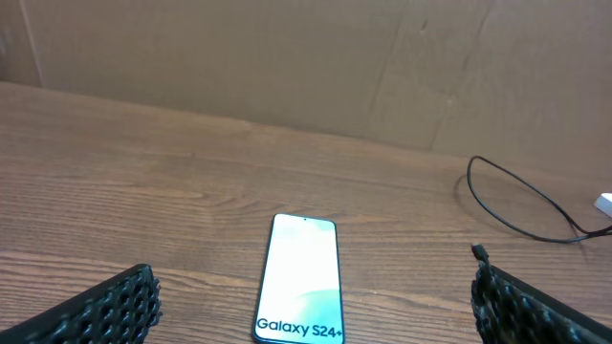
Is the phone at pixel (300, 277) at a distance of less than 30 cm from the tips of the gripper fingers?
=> Yes
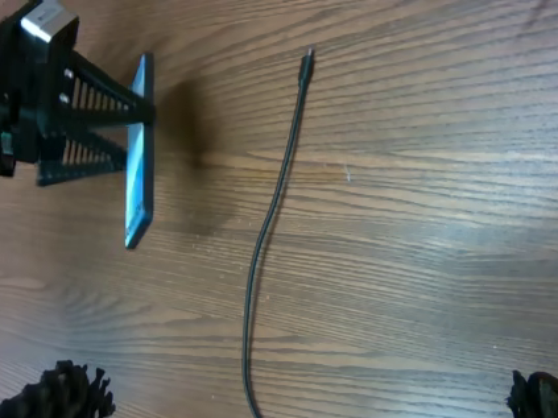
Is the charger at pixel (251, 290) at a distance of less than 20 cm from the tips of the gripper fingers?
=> No
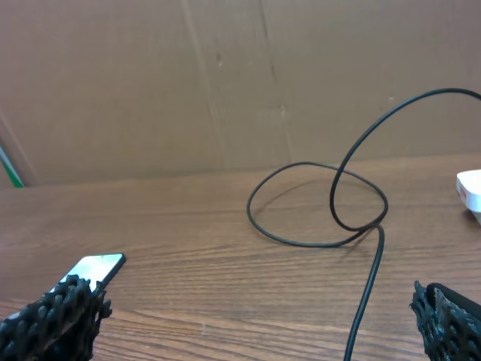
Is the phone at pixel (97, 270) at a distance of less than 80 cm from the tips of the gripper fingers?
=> Yes
